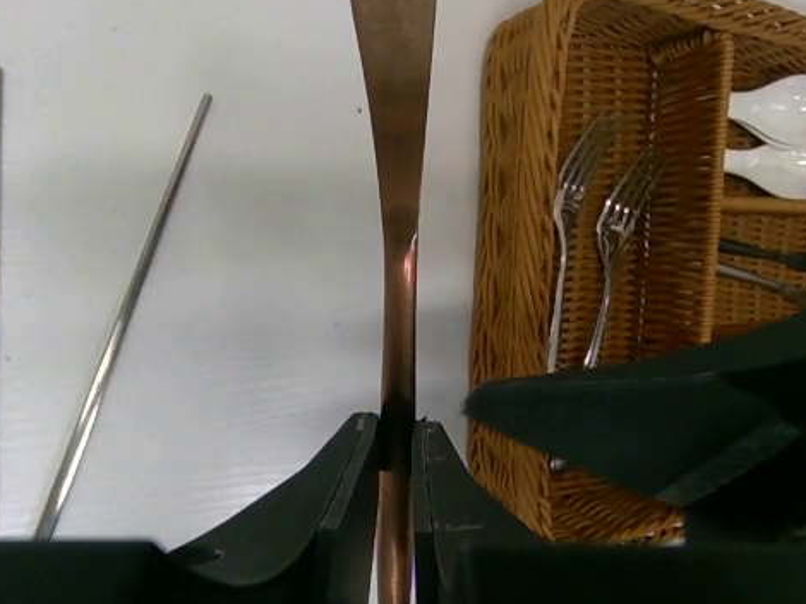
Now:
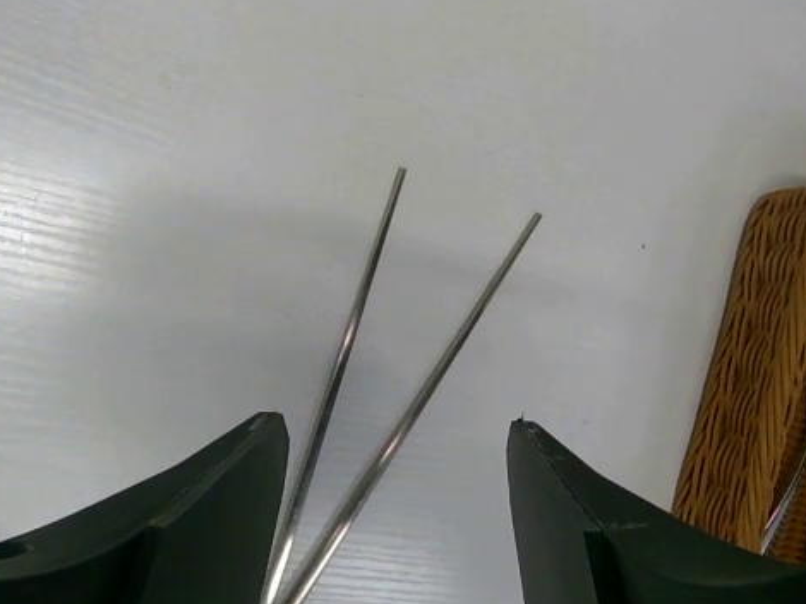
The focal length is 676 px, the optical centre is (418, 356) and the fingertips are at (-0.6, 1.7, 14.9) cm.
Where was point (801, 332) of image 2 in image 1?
[538, 173]
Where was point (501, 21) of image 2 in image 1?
out of view
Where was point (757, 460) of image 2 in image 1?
[520, 324]
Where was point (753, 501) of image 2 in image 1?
[523, 367]
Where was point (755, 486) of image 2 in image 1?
[522, 351]
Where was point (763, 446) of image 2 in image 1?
[523, 308]
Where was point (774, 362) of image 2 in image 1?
[519, 214]
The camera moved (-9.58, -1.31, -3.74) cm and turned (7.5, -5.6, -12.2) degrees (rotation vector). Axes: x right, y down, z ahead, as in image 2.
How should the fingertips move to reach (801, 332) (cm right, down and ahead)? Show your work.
Match in image 1: (538, 173)
Lens distortion: small
With the camera's turn undone = (538, 173) rotated by (-7.5, 5.6, 12.2) degrees = (630, 298)
Disparity in x = 630 - 801 = -171 px
Pixels from centre = 630 - 418 = 212 px
Depth = (focal length × move right - pixels from centre × move ahead) / disparity = (676 × (-9.58) - 212 × (-3.74)) / (-171) = (-6476.08 - (-792.88)) / (-171) = -5683.2 / (-171) = 33.2 cm
Right of the camera ≈ 19.0 cm
Down from the camera ≈ -1.2 cm
Offset = (right, down, depth) - fingertips = (19.0, -1.2, 33.2) - (-0.6, 1.7, 14.9) = (19.6, -2.9, 18.3) cm
Between the fingers? no
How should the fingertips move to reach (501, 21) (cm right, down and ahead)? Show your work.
Match in image 1: out of view, so can't triangulate
Depth by eye ≈ 30.9 cm
Right of the camera = (x - centre x) × depth / focal length = (501 - 418) × 30.9 / 676 = 3.8 cm
Down from the camera = (y - centre y) × depth / focal length = (21 - 356) × 30.9 / 676 = -15.3 cm
Offset = (right, down, depth) - fingertips = (3.8, -15.3, 30.9) - (-0.6, 1.7, 14.9) = (4.4, -17.0, 16.0) cm
Between the fingers? no
